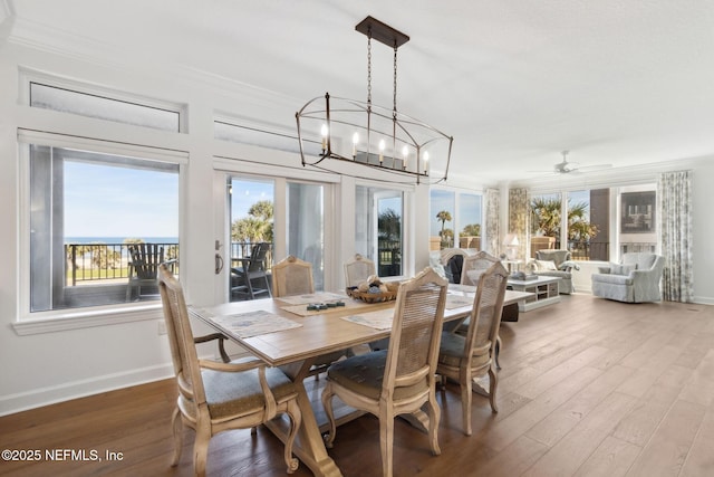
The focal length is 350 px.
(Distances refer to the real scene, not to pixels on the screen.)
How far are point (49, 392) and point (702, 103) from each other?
6.50 m

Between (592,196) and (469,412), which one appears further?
(592,196)

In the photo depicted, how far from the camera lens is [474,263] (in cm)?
368

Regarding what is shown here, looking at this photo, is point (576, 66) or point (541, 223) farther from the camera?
point (541, 223)

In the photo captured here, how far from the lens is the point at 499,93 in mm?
3463

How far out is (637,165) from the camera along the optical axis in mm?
6836

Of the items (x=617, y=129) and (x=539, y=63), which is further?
(x=617, y=129)

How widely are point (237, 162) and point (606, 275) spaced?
6.85m

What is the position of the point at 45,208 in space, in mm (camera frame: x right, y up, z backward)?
(-2363, 228, -2633)

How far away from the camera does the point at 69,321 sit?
8.55 feet

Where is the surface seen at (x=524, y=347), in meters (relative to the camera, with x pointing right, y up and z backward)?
(1.83, -1.19, -3.79)

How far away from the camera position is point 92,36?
2.52 m

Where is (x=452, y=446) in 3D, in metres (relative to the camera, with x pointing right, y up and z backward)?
(0.56, -1.21, -2.02)

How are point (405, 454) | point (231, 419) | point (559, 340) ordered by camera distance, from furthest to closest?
point (559, 340) > point (405, 454) > point (231, 419)

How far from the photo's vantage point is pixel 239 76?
10.3 feet

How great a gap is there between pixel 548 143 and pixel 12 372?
647 centimetres

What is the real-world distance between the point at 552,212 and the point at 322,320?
26.4 feet

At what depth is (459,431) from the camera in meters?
2.18

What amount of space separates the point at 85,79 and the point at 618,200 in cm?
898

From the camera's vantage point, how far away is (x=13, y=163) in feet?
7.94

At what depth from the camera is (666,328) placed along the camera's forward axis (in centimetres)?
455

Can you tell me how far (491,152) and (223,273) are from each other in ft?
15.4

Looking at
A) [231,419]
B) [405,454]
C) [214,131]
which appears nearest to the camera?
[231,419]
